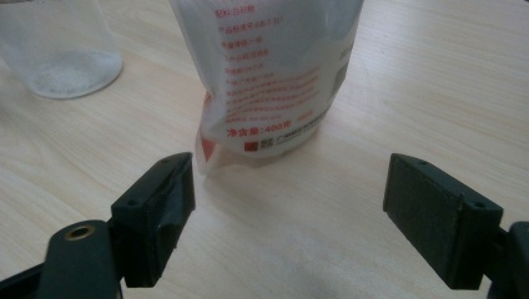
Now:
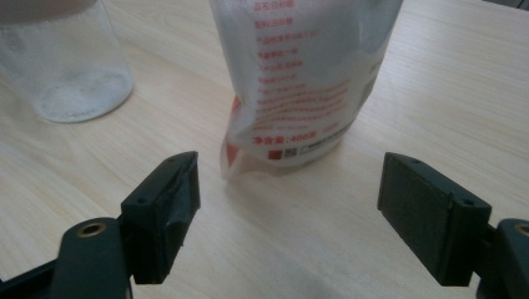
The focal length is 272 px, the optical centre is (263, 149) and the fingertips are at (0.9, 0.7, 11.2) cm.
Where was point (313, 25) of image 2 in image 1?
[276, 12]
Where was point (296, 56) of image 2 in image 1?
[261, 45]
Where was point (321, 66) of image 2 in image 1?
[288, 54]
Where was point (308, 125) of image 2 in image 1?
[282, 114]
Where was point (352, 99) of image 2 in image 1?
[324, 86]
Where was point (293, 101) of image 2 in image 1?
[264, 91]
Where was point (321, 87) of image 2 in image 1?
[290, 76]
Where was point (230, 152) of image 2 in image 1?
[206, 146]
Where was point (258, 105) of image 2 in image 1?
[228, 96]
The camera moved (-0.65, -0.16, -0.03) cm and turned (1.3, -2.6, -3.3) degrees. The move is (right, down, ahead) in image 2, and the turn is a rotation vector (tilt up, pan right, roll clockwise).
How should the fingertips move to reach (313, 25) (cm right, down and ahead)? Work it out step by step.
In image 1: (276, 12)
Lens distortion: small
Without the rotation = (276, 12) rotated by (-1.3, 2.6, 3.3) degrees = (296, 20)
Parallax in x = 296 - 313 = -17 px
Pixels from centre = 296 - 263 = 33 px
Depth = (focal length · move right - pixels from centre · move ahead) / parallax = (272 · (-0.65) - 33 · (-0.03)) / (-17) = (-176.8 - (-0.99)) / (-17) = -175.81 / (-17) = 10.3 cm
Right of the camera = (x - centre x) · depth / focal length = (313 - 263) · 10.3 / 272 = 1.9 cm
Down from the camera = (y - centre y) · depth / focal length = (25 - 149) · 10.3 / 272 = -4.7 cm
Offset = (right, down, depth) - fingertips = (1.9, -4.7, 10.3) - (0.9, 0.7, 11.2) = (1.0, -5.4, -0.9) cm
Between the fingers? no
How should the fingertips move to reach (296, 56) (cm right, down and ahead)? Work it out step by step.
In image 1: (261, 45)
Lens distortion: small
Without the rotation = (261, 45) rotated by (-1.3, 2.6, 3.3) degrees = (279, 52)
Parallax in x = 279 - 296 = -17 px
Pixels from centre = 279 - 263 = 16 px
Depth = (focal length · move right - pixels from centre · move ahead) / parallax = (272 · (-0.65) - 16 · (-0.03)) / (-17) = (-176.8 - (-0.48)) / (-17) = -176.32 / (-17) = 10.4 cm
Right of the camera = (x - centre x) · depth / focal length = (296 - 263) · 10.4 / 272 = 1.3 cm
Down from the camera = (y - centre y) · depth / focal length = (56 - 149) · 10.4 / 272 = -3.6 cm
Offset = (right, down, depth) - fingertips = (1.3, -3.6, 10.4) - (0.9, 0.7, 11.2) = (0.4, -4.3, -0.8) cm
Between the fingers? no
